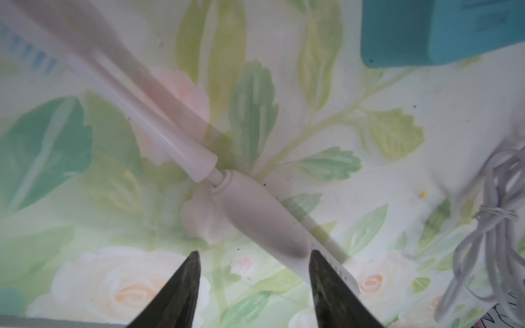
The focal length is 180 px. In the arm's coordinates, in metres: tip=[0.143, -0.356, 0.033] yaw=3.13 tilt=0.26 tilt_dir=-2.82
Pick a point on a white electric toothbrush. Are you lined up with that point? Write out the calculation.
White electric toothbrush: pixel (256, 216)
Going straight down, the gripper lands at: (248, 231)
Gap right in the picture ≈ 0.001 m
Gap up in the picture ≈ 0.027 m
Picture right, in the arm's axes = (cos(yaw), sin(yaw)) = (cos(3.13), sin(3.13)) = (-1.000, 0.012)
Picture up, in the arm's axes = (-sin(yaw), cos(yaw)) = (-0.012, -1.000)
Move = gap right · picture right + gap up · picture up = 0.001 · (-1.000, 0.012) + 0.027 · (-0.012, -1.000) = (-0.001, -0.027) m
Target = tip + move = (0.143, -0.356) + (-0.001, -0.027) = (0.142, -0.383) m
Distance to move = √((-0.001)² + (-0.027)²) = 0.027 m
Lined up (within 0.02 m)? 0.027 ≥ 0.02, so no
